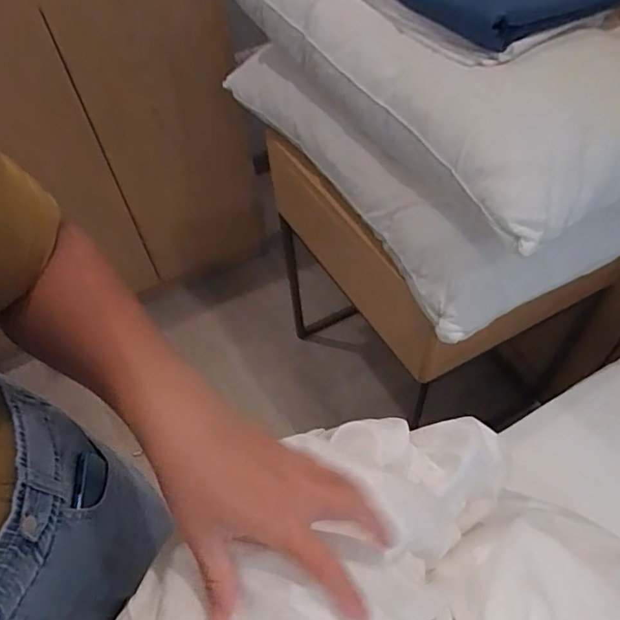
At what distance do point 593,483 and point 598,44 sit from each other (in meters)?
0.534

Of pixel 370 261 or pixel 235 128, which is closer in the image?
pixel 370 261

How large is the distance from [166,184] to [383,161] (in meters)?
0.757

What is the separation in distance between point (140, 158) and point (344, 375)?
0.757 m

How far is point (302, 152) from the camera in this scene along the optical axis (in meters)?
0.912

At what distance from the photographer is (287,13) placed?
0.808 m

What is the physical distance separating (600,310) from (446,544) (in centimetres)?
72.0

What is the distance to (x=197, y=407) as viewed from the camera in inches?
10.76

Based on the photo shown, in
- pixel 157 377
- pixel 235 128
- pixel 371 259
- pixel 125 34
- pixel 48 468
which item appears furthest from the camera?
pixel 235 128

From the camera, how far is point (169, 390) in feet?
0.905

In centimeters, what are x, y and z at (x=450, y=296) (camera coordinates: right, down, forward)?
(17.6, -0.7, 64.1)

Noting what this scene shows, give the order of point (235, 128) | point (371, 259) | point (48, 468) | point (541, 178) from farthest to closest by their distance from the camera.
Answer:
point (235, 128), point (371, 259), point (541, 178), point (48, 468)

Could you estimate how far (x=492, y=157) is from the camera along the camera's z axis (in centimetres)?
58.5

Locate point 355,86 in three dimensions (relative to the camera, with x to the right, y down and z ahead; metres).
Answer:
(0.061, -0.264, 0.704)

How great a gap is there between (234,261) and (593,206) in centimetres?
125.2

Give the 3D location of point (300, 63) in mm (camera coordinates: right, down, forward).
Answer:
(-9, -326, 796)

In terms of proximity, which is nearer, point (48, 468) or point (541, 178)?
point (48, 468)

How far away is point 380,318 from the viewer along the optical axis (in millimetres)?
888

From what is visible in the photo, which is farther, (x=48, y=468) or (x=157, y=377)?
(x=48, y=468)

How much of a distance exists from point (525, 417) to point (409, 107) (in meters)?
0.418

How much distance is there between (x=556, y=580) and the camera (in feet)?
1.240

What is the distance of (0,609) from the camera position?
30.1cm

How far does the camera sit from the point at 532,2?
61.3cm
